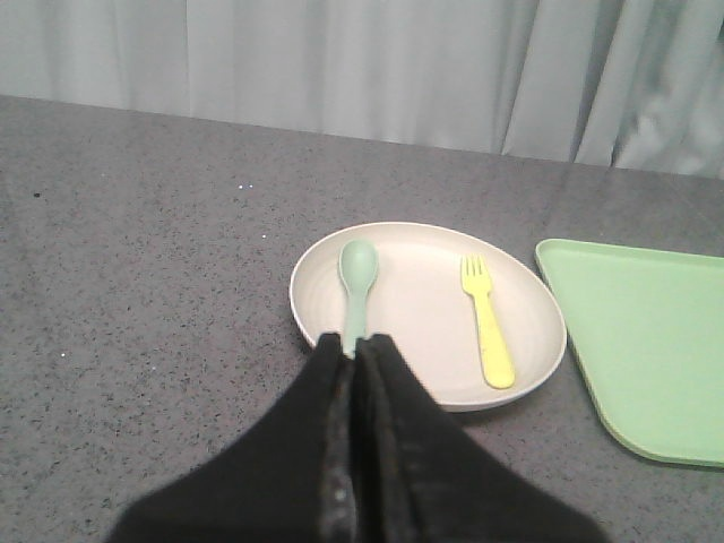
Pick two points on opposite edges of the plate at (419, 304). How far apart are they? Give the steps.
Real size: about 22.3 cm
Edge pixels: (306, 250), (555, 368)
Size in pixels = sqrt((555 - 306)^2 + (368 - 250)^2) = 276 px
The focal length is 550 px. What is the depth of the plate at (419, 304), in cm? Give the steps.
Distance = focal length * real size / size in pixels = 550 * 22.3 / 276 = 44.4 cm
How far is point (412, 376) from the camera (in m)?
0.100
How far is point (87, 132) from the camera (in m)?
0.694
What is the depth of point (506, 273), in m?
0.513
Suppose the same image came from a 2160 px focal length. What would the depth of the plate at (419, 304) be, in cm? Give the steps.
Distance = focal length * real size / size in pixels = 2160 * 22.3 / 276 = 174.5 cm
